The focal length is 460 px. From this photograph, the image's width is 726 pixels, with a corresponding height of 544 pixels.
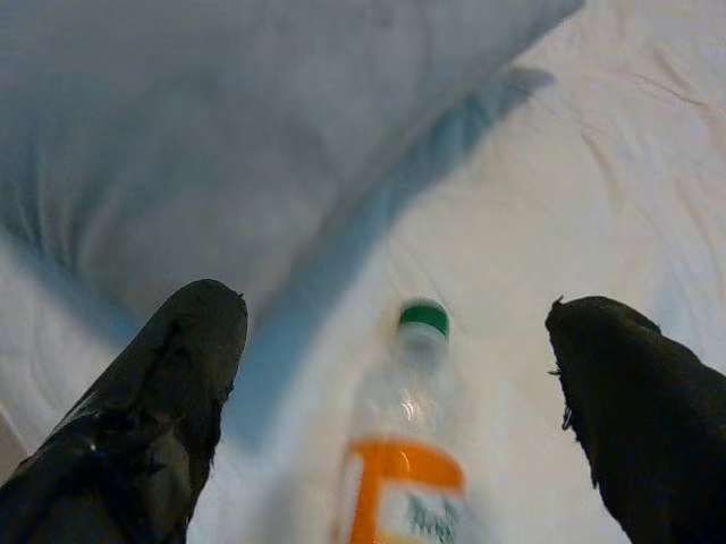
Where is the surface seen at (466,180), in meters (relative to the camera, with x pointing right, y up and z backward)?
(0.076, 0.064, -0.337)

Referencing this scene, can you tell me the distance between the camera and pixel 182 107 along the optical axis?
15.2 centimetres

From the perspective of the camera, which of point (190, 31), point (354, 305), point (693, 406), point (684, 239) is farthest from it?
point (684, 239)

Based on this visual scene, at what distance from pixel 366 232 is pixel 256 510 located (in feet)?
0.539

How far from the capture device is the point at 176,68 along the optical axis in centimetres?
15.2

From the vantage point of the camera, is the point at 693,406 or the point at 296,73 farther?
the point at 296,73

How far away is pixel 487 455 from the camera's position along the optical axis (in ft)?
0.713

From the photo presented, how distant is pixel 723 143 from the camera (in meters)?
0.421

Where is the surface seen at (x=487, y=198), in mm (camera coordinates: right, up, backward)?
(89, 50, -329)

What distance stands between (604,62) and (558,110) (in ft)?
0.440

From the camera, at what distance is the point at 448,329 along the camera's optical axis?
0.254 m

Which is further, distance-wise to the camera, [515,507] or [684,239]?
[684,239]

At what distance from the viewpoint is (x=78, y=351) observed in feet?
0.731

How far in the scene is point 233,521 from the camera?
0.194 meters

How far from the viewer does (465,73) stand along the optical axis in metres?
0.274

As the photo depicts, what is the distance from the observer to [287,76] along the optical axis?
169 millimetres

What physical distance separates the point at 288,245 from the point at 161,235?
0.047 m

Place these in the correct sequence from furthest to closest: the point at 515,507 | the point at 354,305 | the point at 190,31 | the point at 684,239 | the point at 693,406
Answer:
1. the point at 684,239
2. the point at 354,305
3. the point at 515,507
4. the point at 190,31
5. the point at 693,406

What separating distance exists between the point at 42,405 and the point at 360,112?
7.99 inches

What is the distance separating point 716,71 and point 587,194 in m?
0.331

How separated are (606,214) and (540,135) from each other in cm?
9.4

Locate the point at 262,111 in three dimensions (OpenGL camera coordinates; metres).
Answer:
(-0.036, 0.055, -0.161)

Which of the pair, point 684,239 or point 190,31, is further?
point 684,239
